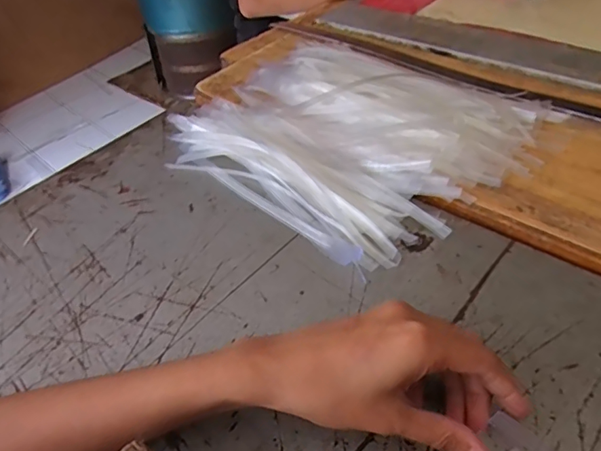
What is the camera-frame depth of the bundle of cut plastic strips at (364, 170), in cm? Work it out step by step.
Opposite edges: (169, 165), (560, 115)
Real size across the view ≈ 36.8 cm
Size in the image = √((560 - 169)² + (165 - 115)²) = 394 px
Focal length ≈ 490 px
Depth = focal length × real size / size in the image = 490 × 36.8 / 394 = 45.8 cm
